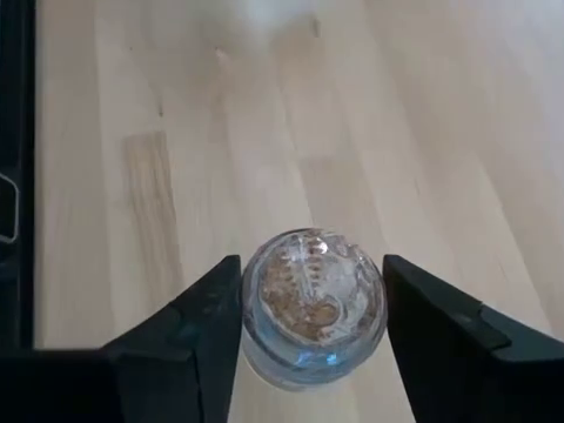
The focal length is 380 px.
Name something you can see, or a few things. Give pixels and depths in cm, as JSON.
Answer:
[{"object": "small round spice jar", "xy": [314, 308], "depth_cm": 8.8}]

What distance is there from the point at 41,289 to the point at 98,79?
16.3 cm

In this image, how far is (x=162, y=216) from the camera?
262 mm

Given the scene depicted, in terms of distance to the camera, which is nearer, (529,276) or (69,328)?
(69,328)

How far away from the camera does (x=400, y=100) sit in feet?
0.994

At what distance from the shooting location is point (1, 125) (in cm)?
27.0

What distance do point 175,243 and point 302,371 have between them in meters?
0.186

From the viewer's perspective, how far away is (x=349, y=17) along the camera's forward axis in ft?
1.077

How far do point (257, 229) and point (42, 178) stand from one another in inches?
6.17

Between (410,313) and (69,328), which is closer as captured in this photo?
(410,313)

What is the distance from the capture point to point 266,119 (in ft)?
0.956

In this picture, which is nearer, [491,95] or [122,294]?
[122,294]

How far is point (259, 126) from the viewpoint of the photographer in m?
0.289

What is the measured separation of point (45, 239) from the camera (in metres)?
0.253

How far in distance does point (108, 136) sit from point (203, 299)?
0.243m

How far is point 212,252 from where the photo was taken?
10.09 inches

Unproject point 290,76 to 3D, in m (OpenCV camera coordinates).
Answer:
(0.007, -0.107, 0.305)

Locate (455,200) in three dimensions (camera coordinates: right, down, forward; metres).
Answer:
(0.126, -0.008, 0.278)
